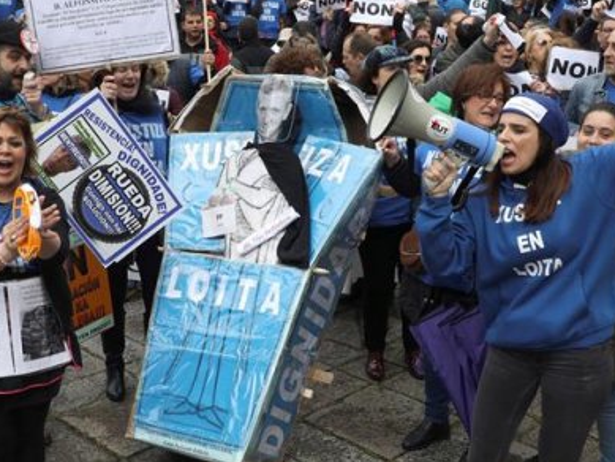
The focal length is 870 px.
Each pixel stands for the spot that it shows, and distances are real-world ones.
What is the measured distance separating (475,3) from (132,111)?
19.7 feet

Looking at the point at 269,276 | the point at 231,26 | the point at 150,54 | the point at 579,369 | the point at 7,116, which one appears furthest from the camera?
the point at 231,26

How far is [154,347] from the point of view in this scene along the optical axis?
13.8ft

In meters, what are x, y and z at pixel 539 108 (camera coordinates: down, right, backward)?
(-0.41, 0.77, -2.81)

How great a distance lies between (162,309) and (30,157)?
1.05 metres

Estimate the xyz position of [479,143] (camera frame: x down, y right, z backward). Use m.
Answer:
(-0.27, 0.53, -2.65)

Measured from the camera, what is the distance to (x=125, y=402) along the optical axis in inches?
201

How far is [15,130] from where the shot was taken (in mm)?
3456

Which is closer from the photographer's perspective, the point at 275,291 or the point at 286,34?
the point at 275,291

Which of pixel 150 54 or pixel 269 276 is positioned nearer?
pixel 269 276

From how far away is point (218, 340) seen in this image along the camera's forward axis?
4.08 metres

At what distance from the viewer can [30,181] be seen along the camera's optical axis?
354 cm

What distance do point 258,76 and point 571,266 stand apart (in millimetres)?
2353

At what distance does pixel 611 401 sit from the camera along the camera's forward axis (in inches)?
141

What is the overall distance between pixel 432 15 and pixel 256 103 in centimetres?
847

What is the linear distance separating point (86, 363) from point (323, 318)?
2163mm

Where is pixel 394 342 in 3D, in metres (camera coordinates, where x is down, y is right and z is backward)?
(0.76, 0.59, -5.86)

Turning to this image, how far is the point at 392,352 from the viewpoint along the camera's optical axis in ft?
18.7

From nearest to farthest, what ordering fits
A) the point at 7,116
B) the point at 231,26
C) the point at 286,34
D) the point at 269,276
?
the point at 7,116
the point at 269,276
the point at 286,34
the point at 231,26

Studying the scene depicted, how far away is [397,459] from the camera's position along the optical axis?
431 centimetres

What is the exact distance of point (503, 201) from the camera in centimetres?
291

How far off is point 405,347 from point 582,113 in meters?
1.94

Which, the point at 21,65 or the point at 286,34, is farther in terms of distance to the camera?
the point at 286,34
